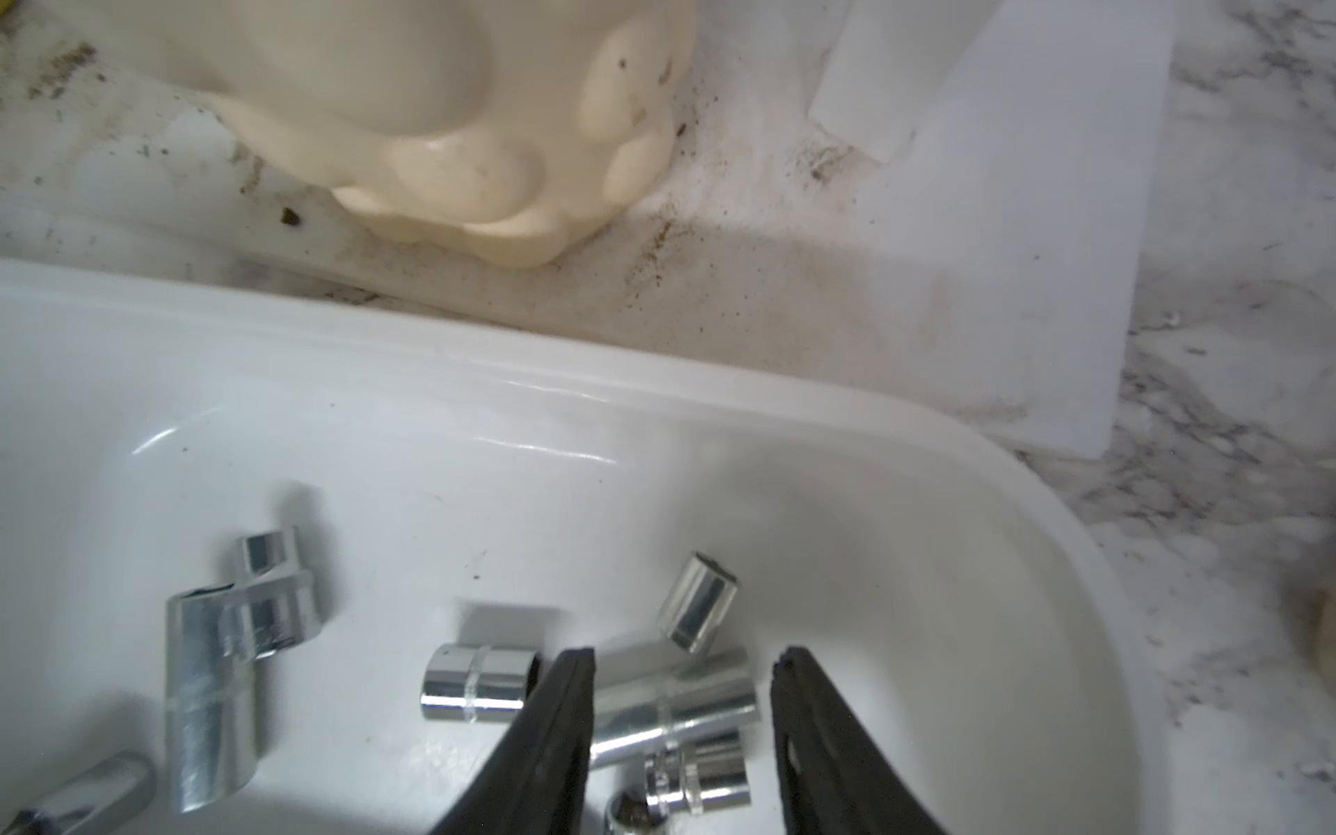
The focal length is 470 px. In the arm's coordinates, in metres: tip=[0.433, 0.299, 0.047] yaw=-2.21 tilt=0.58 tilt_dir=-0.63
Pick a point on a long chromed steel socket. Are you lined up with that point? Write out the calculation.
Long chromed steel socket: pixel (684, 703)
Going straight down, the gripper lands at: (673, 635)
Error right in the picture ≈ 0.003 m
Error up in the picture ≈ -0.014 m
Picture right, in the arm's axes = (cos(yaw), sin(yaw)) = (cos(-2.21), sin(-2.21)) = (-0.597, -0.803)
Picture up, in the arm's axes = (-sin(yaw), cos(yaw)) = (0.803, -0.597)
Move = error right × picture right + error up × picture up = 0.003 × (-0.597, -0.803) + (-0.014) × (0.803, -0.597) = (-0.013, 0.006) m
Target = tip + move = (0.433, 0.299) + (-0.013, 0.006) = (0.420, 0.305) m
Length of the move = √((-0.013)² + 0.006²) = 0.014 m
Lined up (within 0.02 m)? 0.014 < 0.02, so yes
